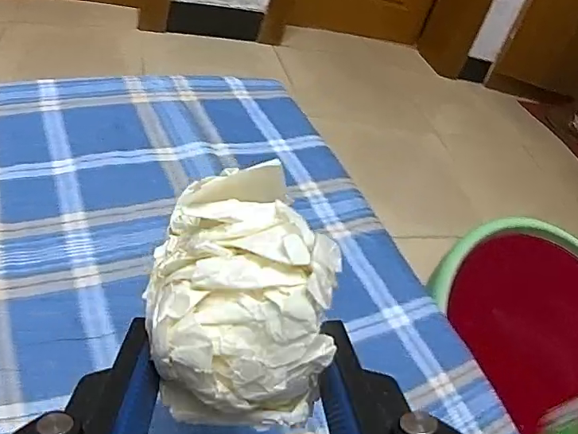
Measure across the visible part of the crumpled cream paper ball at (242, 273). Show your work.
Physical size ≈ 6.1 cm
Opposite edges: (228, 425), (253, 165)
Size in the image = √((253 − 228)² + (425 − 165)²) = 261 px
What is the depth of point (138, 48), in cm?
155.9
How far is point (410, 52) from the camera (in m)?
2.159
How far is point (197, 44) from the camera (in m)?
1.678
